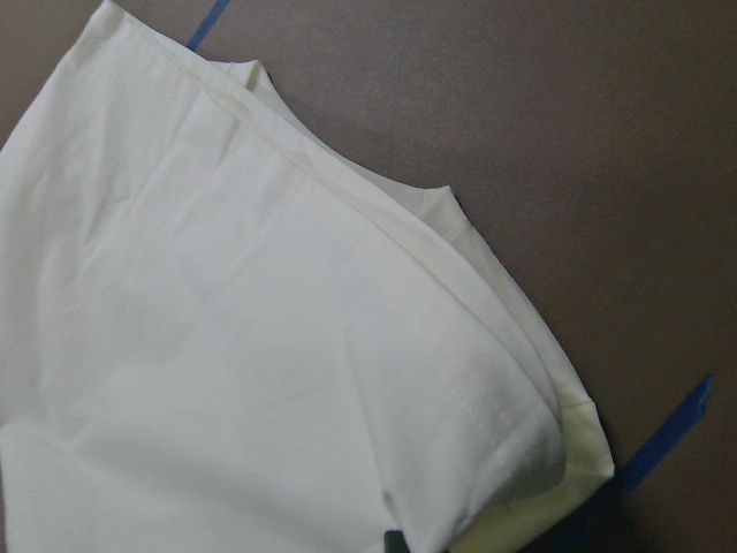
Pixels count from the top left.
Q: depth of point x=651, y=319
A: About 263 mm.
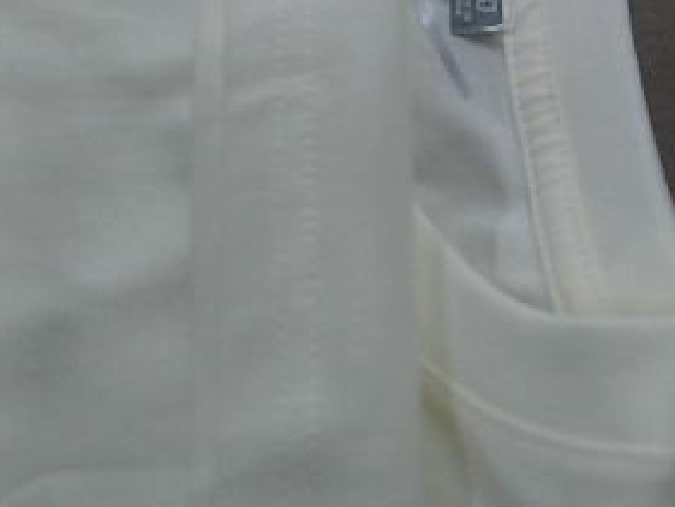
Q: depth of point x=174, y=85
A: About 248 mm.
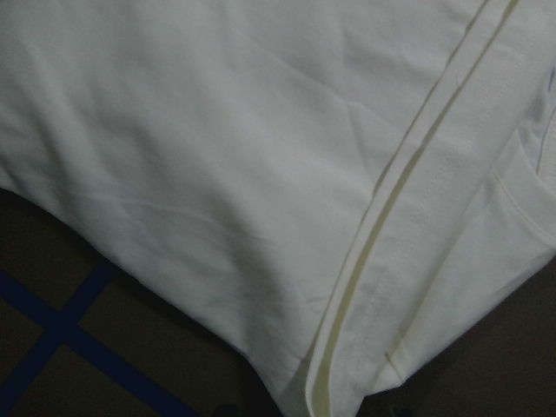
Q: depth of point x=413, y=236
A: About 210 mm.
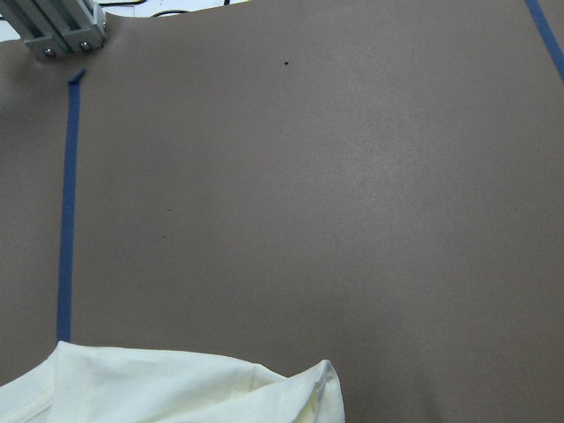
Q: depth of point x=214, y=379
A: About 258 mm.
